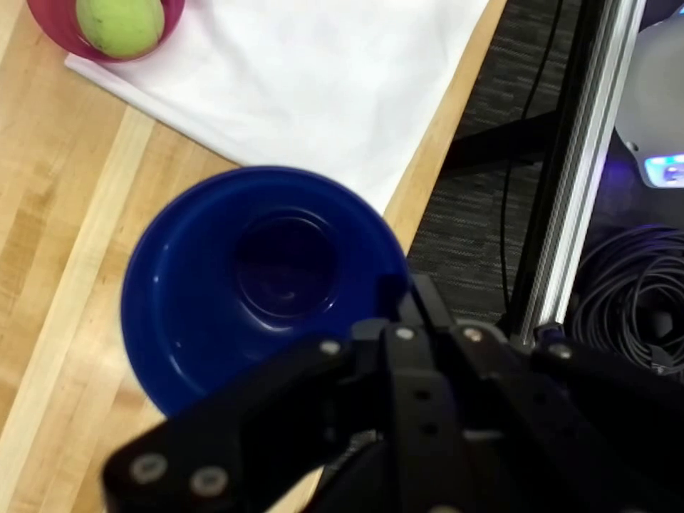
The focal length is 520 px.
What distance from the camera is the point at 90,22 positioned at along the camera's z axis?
37.9cm

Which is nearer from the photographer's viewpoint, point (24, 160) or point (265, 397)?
point (265, 397)

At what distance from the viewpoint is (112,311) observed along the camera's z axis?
45.7 centimetres

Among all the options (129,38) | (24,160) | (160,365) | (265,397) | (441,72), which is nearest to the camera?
(265,397)

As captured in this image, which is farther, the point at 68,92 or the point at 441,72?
the point at 441,72

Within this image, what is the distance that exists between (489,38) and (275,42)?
206mm

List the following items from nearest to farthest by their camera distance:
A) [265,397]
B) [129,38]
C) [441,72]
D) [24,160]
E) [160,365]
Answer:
1. [265,397]
2. [160,365]
3. [129,38]
4. [24,160]
5. [441,72]

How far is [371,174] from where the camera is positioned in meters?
0.486

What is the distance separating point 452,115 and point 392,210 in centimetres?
11.0

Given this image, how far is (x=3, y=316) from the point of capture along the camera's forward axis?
1.444 feet

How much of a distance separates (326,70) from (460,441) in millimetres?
438

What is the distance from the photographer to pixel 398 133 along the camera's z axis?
19.27 inches

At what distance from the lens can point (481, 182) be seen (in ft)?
5.411

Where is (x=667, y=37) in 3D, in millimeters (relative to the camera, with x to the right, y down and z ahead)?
(298, -202, 496)

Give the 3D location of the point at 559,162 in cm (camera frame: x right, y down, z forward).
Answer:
(22.1, -9.5, 54.2)

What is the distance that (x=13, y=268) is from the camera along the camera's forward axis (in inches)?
17.29

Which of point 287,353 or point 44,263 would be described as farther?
point 44,263

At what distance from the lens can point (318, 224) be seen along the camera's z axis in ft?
0.677

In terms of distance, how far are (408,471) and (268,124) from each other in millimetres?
426

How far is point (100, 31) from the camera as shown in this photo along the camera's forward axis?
0.381 metres

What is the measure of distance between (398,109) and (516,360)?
40.4 cm

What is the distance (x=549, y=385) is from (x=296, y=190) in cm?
11.9

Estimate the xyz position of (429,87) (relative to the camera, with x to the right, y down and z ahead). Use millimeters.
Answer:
(81, -157, 492)
